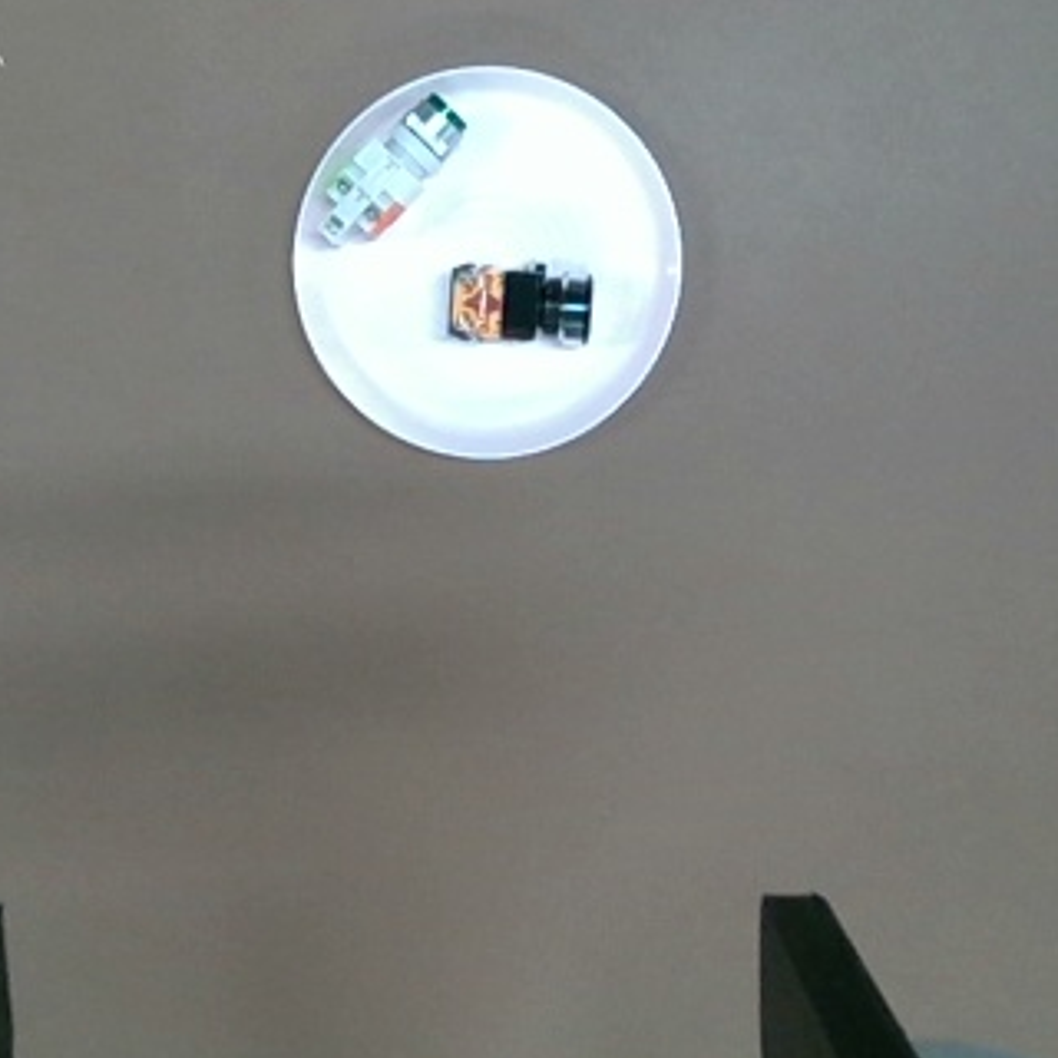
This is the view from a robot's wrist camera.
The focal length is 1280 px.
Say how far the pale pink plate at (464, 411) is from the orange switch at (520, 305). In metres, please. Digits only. 0.06
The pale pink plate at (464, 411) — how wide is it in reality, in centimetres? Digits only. 19
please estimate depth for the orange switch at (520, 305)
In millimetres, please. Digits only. 607
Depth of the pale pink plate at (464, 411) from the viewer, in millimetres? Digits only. 632
